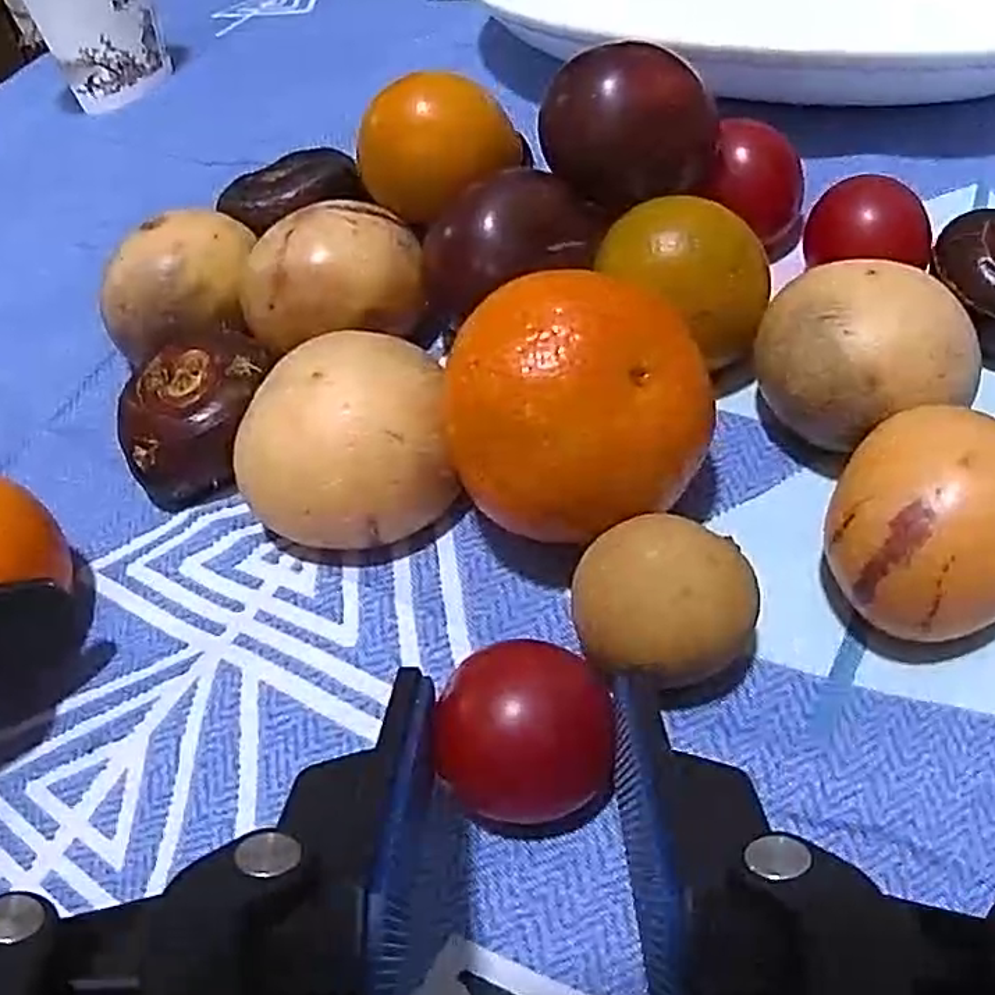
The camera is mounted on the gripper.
1. What is the position of the tangerine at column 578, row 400 in cm, measured from the camera along the axes x forward, y left, z up?
(13.2, -0.8, 1.2)
